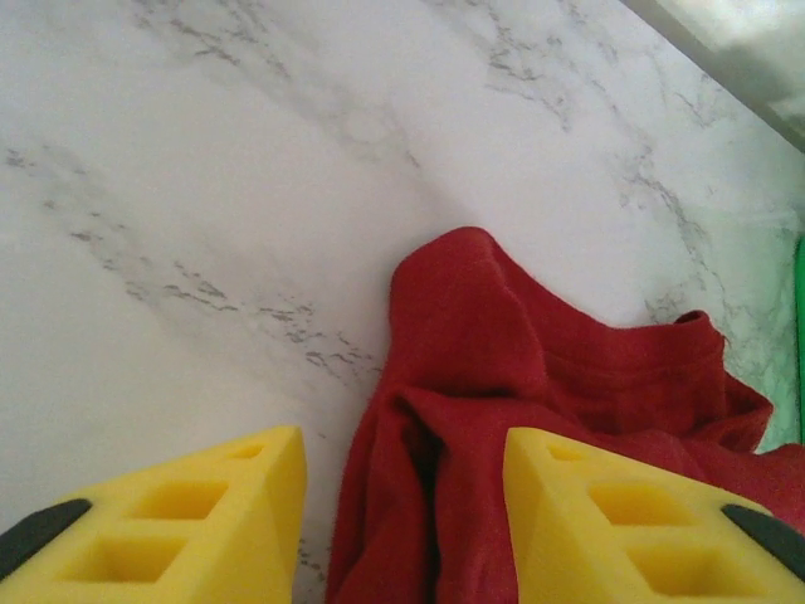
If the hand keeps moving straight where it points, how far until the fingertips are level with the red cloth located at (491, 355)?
27 mm
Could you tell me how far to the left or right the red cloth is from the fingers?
Right by 20 mm
